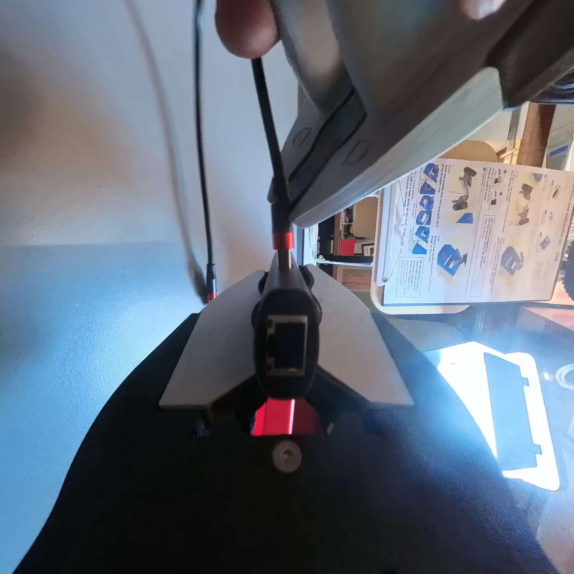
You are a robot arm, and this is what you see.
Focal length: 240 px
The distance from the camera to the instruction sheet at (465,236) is 49.0 cm.
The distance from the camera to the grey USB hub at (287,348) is 5.6 cm.
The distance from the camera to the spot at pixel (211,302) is 10.0 cm.
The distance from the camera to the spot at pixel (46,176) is 8.1 cm.
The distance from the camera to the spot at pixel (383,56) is 5.2 cm.
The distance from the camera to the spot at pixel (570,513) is 271.0 cm.
